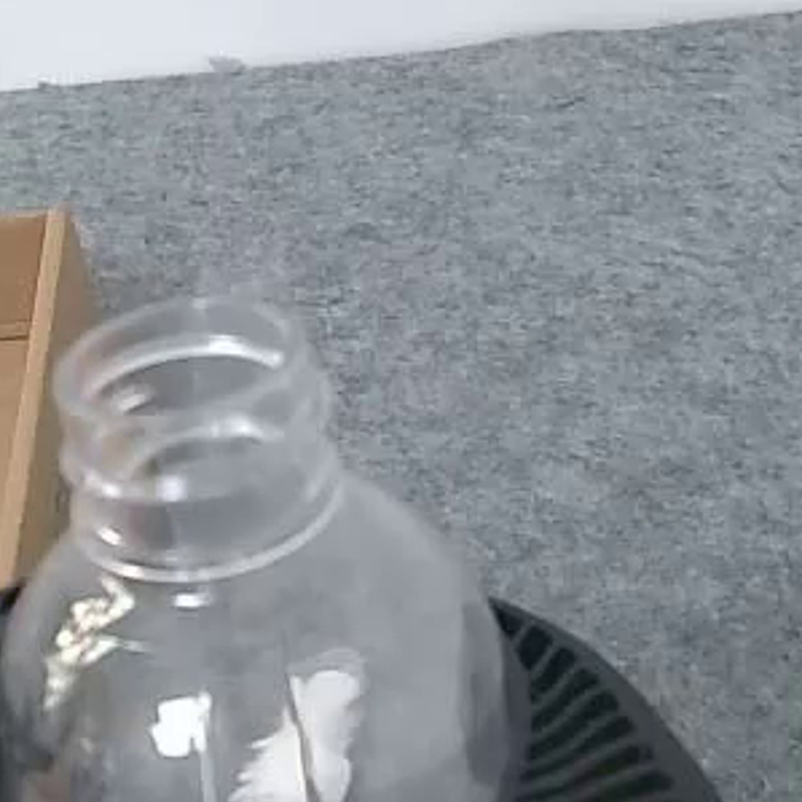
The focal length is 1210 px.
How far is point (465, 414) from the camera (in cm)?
34.6
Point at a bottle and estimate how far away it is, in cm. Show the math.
Pixel: (250, 669)
Opposite edges: (1, 658), (500, 658)
Size in the image = 500 - 1 = 499 px
Real size ≈ 4.5 cm
Depth = focal length × real size / size in the image = 1210 × 4.5 / 499 = 10.9 cm
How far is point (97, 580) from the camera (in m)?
0.105
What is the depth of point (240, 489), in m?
0.100
